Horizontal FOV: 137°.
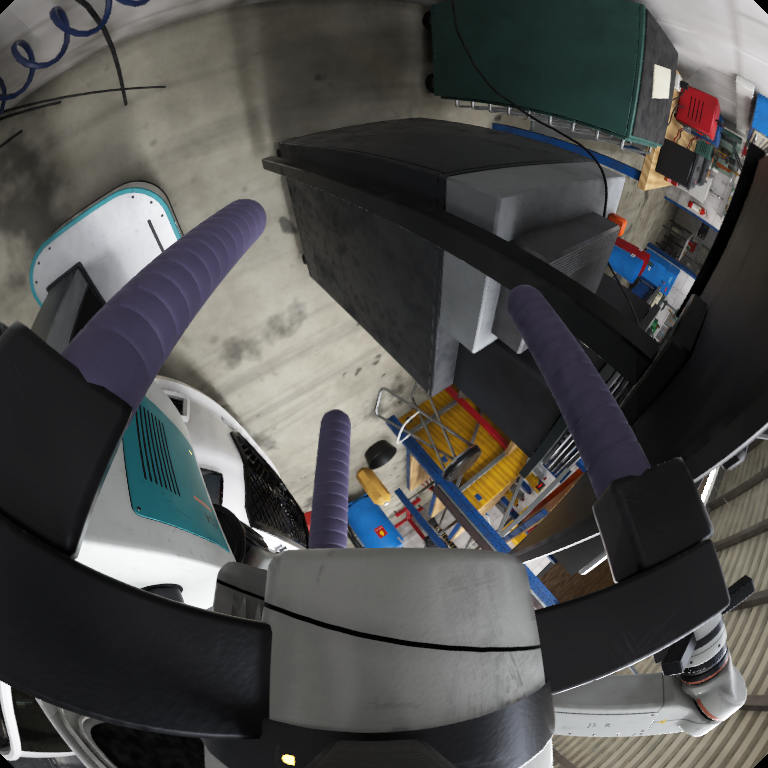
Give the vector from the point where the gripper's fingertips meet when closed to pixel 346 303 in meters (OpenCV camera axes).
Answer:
(-0.122, -0.245, 0.927)

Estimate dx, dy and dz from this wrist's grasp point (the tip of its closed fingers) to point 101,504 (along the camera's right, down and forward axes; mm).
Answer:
(-224, 127, 39)

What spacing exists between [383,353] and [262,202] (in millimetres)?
1272

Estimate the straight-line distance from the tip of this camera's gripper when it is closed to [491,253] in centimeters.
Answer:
27.1

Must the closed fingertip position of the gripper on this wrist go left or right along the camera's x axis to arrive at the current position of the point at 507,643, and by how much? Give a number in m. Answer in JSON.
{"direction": "right", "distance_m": 0.023}

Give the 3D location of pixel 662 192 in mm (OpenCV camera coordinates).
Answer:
(5402, -3715, 3746)

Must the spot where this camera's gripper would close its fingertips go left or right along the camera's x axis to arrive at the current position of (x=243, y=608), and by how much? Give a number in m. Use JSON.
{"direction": "left", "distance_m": 0.021}

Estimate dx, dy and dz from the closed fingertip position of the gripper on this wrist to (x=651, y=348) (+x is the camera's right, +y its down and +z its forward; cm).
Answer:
(26.4, -0.5, 9.5)

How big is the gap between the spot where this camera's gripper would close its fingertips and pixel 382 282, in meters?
0.67

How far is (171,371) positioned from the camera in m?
1.24

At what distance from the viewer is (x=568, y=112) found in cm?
60.4

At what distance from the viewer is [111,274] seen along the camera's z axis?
646 millimetres

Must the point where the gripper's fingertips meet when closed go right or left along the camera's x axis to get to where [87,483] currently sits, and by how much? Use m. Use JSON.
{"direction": "left", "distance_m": 0.030}

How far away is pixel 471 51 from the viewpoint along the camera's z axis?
0.67m

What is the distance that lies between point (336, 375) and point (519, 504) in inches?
220.37

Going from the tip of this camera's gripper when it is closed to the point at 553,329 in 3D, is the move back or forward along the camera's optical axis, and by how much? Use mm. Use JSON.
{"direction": "back", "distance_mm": 40}

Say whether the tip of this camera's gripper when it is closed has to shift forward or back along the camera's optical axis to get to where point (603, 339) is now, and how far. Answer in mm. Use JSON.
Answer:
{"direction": "forward", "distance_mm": 127}

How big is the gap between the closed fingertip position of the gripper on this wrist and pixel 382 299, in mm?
705

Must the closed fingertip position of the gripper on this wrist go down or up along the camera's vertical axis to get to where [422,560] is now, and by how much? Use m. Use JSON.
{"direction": "down", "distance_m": 0.052}

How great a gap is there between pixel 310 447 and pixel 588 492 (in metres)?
2.27
